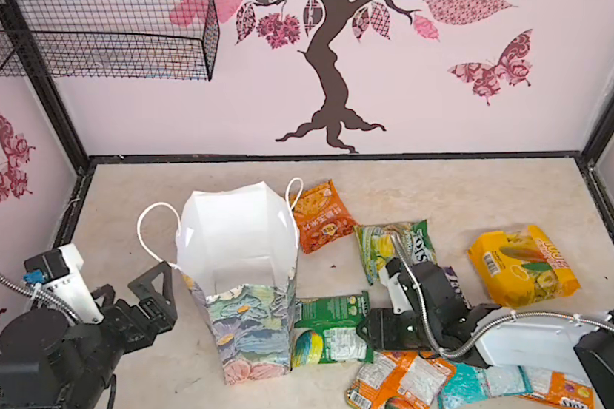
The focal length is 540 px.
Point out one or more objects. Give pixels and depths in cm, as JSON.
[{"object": "black wire basket", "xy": [138, 33], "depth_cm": 81.4}, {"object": "yellow corn snack bag", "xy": [516, 265], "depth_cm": 98.6}]
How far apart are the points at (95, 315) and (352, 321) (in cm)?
47.7
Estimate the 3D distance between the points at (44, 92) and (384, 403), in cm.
86.9
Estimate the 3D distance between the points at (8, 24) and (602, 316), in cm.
102.6
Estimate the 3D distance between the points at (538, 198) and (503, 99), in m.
0.232
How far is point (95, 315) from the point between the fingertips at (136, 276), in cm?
10.5
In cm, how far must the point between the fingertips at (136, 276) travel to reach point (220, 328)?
14.7
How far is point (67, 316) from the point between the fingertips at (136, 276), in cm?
18.8
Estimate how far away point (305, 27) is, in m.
1.040
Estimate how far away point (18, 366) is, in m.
0.442
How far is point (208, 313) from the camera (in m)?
0.723
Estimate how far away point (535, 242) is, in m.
1.016
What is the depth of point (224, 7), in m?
1.003
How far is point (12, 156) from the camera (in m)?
1.005
